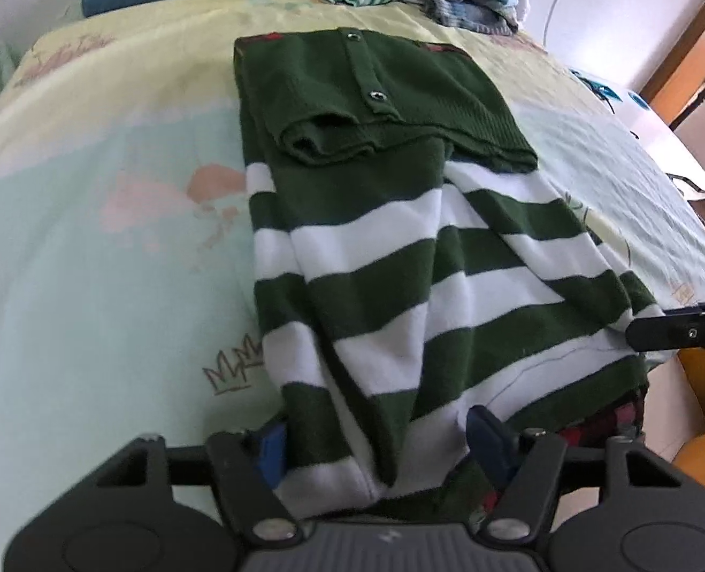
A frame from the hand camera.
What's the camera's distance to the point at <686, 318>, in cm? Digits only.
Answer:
15.6
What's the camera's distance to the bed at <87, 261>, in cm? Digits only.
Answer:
18.4
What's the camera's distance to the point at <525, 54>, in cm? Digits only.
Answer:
49.3
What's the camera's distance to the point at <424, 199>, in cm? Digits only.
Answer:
21.1
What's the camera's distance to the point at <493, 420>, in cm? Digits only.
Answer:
12.3
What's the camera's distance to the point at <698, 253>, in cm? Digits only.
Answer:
31.9
